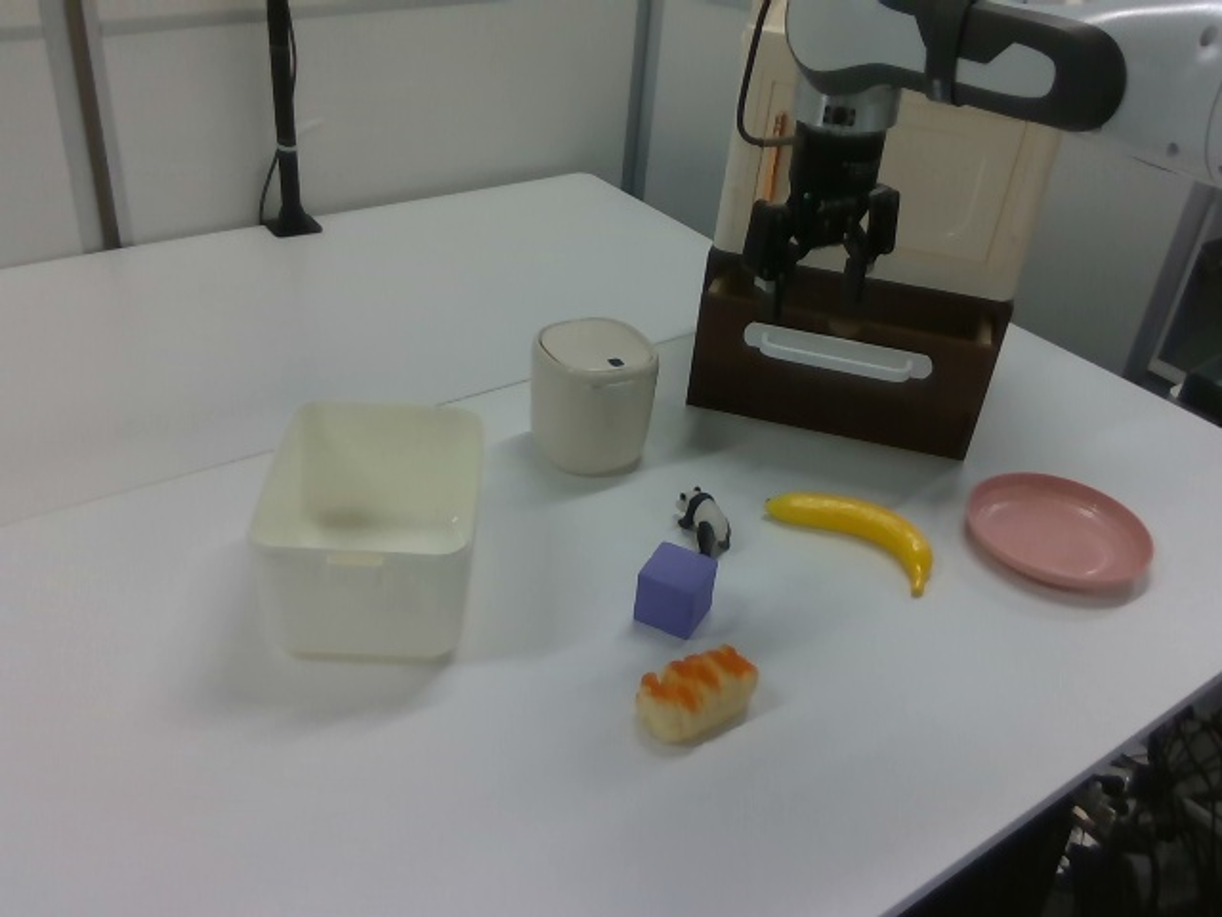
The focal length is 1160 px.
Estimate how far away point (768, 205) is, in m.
0.98
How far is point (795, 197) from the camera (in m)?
0.98
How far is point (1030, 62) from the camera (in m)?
0.69
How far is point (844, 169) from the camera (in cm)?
95.3
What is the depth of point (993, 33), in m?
0.70
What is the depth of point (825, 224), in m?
0.99
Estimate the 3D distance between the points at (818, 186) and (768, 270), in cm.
8.0
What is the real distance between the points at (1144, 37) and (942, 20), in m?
0.12
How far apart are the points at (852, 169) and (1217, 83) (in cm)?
34.6
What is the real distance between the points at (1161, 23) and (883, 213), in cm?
38.0
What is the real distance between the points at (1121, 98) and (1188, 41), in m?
0.04
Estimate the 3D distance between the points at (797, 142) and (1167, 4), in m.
0.35
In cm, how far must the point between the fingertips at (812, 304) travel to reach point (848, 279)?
4.6
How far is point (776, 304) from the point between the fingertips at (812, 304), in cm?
5.3
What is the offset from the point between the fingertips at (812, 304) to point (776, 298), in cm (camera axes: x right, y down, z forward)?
-3.8, 0.0, -3.8
